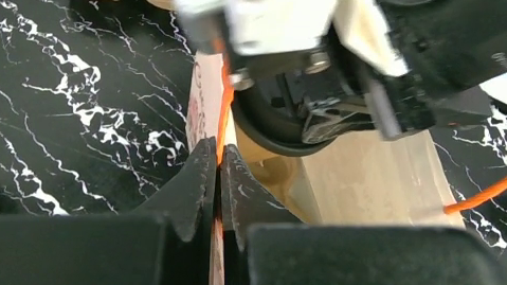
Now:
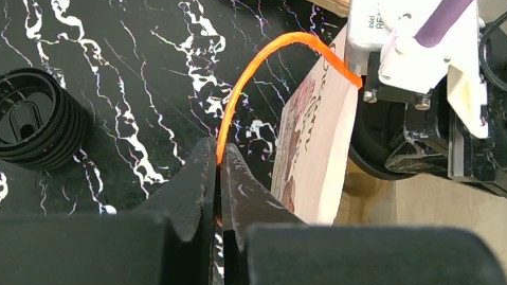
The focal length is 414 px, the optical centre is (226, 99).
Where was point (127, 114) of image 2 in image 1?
[25, 172]
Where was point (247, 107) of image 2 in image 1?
[139, 123]
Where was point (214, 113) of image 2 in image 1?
[110, 140]
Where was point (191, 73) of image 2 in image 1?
[75, 111]
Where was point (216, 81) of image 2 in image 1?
[102, 109]
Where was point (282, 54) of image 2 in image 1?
[155, 64]
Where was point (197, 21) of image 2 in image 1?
[66, 60]
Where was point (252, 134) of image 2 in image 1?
[152, 146]
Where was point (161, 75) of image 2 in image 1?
[47, 123]
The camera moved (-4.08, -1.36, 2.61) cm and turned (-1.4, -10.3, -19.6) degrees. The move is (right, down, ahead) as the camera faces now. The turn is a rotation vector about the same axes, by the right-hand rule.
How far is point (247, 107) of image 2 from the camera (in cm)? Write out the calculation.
Same point in image 1: (139, 123)
Lens distortion: small
With the camera's turn undone = (139, 123) rotated by (1.4, 10.3, 19.6) degrees = (212, 95)
Disparity in x = 212 − 247 = -35 px
Pixels from centre = 212 − 226 = -14 px
Depth = (focal length × move right − pixels from centre × move ahead) / disparity = (414 × (-4.08) − (-14) × 2.61) / (-35) = (-1689.12 − (-36.54)) / (-35) = -1652.58 / (-35) = 47.2 cm
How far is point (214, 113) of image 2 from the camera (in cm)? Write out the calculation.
Same point in image 1: (110, 140)
Lens distortion: small
With the camera's turn undone = (110, 140) rotated by (1.4, 10.3, 19.6) degrees = (181, 101)
Disparity in x = 181 − 214 = -33 px
Pixels from centre = 181 − 226 = -45 px
Depth = (focal length × move right − pixels from centre × move ahead) / disparity = (414 × (-4.08) − (-45) × 2.61) / (-33) = (-1689.12 − (-117.45)) / (-33) = -1571.67 / (-33) = 47.6 cm
